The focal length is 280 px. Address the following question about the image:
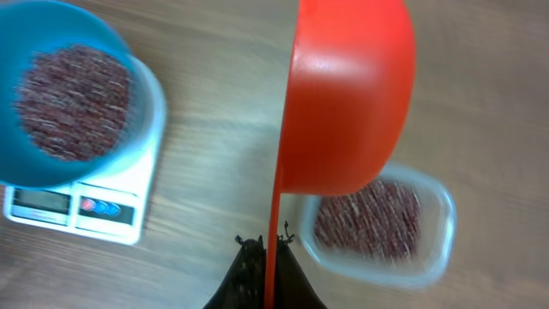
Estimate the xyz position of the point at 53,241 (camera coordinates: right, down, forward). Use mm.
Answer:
(-267, 108, 337)

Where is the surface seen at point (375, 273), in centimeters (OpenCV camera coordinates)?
(12.4, 14.5, 33.4)

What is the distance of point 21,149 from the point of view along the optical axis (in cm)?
28.0

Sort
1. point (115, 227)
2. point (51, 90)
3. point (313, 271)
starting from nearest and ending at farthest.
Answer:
1. point (51, 90)
2. point (115, 227)
3. point (313, 271)

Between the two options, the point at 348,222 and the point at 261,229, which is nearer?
the point at 348,222

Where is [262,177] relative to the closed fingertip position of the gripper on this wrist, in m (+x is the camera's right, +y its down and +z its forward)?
(-0.013, -0.005, 0.259)

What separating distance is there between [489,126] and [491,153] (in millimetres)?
36

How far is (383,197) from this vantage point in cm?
33.4

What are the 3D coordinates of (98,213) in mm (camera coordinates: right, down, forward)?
(-203, 70, 323)

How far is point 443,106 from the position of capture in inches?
14.55

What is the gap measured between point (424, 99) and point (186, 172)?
32.5cm

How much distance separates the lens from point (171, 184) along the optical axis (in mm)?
346

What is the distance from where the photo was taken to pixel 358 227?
328mm

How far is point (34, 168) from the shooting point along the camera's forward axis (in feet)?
0.896

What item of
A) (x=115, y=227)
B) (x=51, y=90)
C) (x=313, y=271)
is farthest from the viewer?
(x=313, y=271)

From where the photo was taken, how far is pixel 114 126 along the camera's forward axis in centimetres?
29.1

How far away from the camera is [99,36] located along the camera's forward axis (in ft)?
0.897

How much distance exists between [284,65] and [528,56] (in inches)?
13.27

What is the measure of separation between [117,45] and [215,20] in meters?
0.140

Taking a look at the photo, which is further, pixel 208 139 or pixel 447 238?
pixel 208 139

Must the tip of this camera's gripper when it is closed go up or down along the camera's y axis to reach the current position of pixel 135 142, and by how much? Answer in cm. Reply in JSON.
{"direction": "up", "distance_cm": 4.7}

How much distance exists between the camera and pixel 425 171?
1.202 feet

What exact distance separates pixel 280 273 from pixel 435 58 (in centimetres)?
40.3

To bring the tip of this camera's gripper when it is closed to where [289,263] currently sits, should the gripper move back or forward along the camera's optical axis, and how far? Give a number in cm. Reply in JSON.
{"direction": "back", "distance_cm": 2.0}

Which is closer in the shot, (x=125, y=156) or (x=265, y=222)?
(x=125, y=156)

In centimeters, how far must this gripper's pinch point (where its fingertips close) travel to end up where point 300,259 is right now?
28.1

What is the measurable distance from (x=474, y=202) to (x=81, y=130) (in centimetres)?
48.7
